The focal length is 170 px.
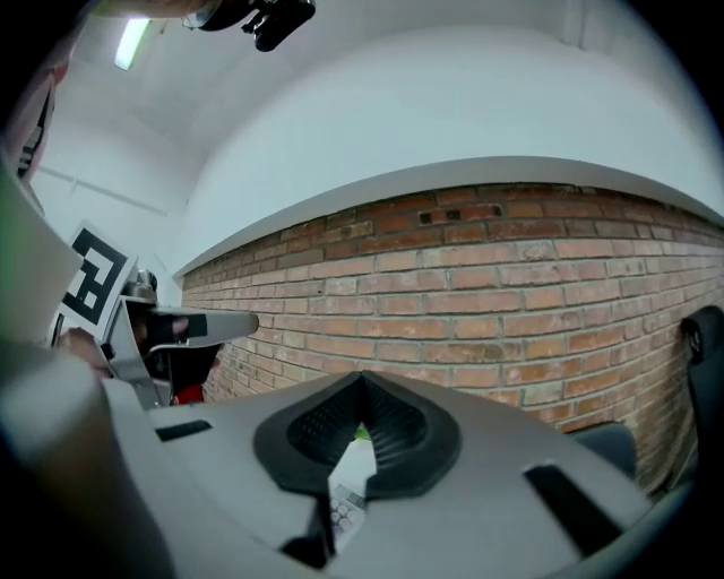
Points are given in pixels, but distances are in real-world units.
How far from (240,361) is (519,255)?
1.090 meters

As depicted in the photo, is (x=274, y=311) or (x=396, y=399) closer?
(x=396, y=399)

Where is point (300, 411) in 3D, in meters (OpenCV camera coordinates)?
(-0.026, 0.052, 0.060)

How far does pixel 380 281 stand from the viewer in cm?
45.0

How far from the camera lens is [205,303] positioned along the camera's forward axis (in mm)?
917

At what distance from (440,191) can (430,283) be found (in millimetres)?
261

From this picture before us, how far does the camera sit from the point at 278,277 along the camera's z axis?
61.4cm

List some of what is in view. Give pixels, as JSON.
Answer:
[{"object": "calculator", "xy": [342, 512]}]

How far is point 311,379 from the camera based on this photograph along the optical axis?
0.489 metres

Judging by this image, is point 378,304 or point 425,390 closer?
point 425,390

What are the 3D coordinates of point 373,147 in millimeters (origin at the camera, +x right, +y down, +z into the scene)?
(26, -346, 352)

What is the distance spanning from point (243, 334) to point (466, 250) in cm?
45.1

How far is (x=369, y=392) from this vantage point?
0.096 metres

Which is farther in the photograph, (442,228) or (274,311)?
(274,311)

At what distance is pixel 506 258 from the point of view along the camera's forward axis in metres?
0.332

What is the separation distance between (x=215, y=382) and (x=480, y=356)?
1.309m

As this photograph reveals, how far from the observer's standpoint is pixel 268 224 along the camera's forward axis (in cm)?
53.3

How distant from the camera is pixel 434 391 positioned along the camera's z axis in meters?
0.077
